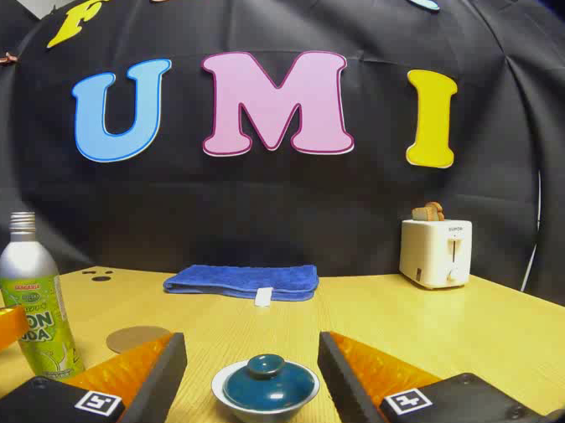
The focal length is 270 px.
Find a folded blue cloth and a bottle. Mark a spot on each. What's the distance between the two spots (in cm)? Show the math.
Folded blue cloth: at (242, 282), depth ≈ 61.6 cm
Bottle: at (36, 303), depth ≈ 17.4 cm
Gap in the image plane ≈ 19.1 cm
Depth gap = 61.6 - 17.4 = 44.2 cm
Distance = sqrt(gap in the image plane^2 + depth gap^2) = sqrt(19.1^2 + 44.2^2) = 48.2 cm
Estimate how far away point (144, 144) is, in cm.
66.5
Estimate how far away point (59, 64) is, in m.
0.609
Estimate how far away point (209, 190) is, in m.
0.693
